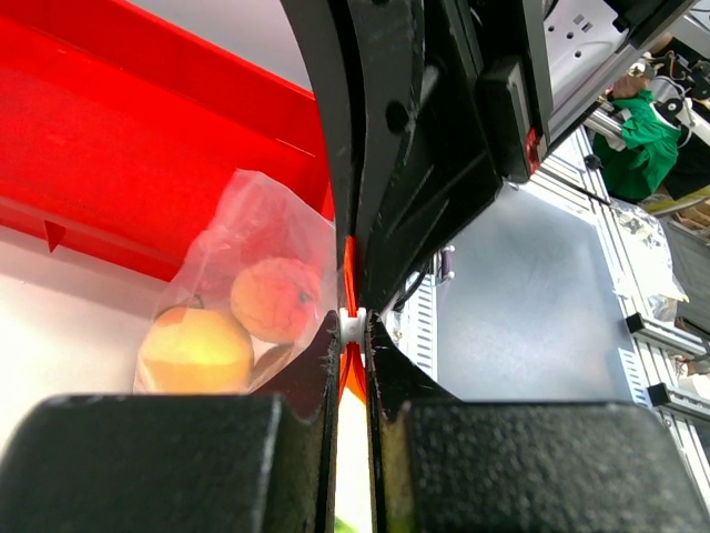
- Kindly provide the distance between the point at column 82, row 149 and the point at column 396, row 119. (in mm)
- 426 millimetres.
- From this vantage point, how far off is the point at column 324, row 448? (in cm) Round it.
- 6 centimetres.
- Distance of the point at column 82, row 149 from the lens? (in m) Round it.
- 0.44 metres.
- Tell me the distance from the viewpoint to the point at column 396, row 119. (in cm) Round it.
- 14 centimetres.
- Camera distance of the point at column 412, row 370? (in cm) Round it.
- 10 centimetres.
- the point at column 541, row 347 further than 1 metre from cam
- No.
